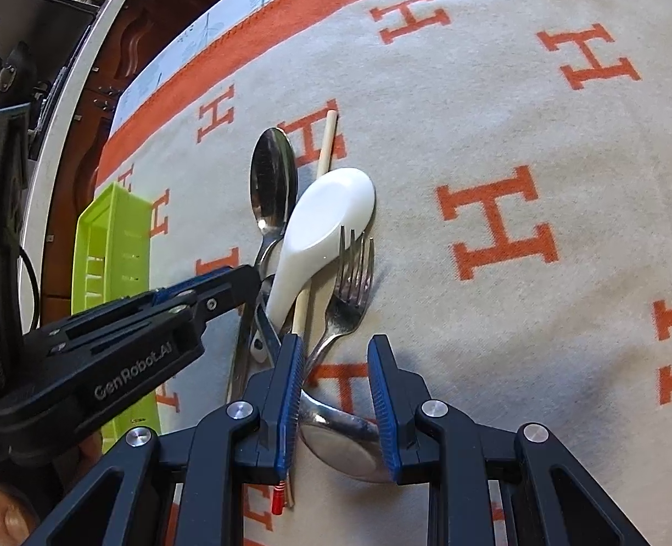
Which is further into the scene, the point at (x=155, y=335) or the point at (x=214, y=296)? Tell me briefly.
It would be the point at (x=214, y=296).
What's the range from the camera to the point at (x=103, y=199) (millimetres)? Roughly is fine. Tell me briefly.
Roughly 271 mm from the viewpoint.
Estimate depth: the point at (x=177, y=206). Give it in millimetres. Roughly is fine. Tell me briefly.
Looks like 259 mm.
